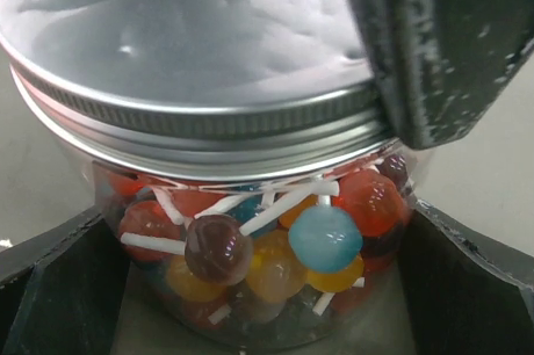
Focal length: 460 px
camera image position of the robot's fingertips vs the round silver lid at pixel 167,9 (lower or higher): lower
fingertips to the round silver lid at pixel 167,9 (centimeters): 9.6
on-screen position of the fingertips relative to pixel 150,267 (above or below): above
